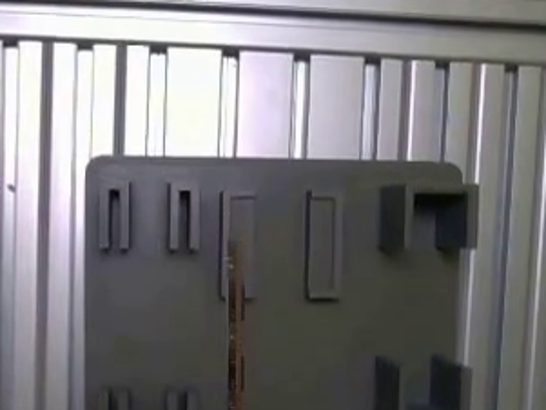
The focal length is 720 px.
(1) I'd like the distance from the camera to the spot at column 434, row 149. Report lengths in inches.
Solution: 16.6 in.
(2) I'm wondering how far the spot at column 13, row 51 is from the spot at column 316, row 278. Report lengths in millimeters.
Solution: 203 mm.
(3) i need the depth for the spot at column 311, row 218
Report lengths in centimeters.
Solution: 38.8 cm.
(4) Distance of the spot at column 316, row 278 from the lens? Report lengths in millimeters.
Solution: 388 mm.
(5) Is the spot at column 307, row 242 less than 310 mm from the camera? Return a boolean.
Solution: False
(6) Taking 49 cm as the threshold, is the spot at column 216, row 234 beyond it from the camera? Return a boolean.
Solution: False
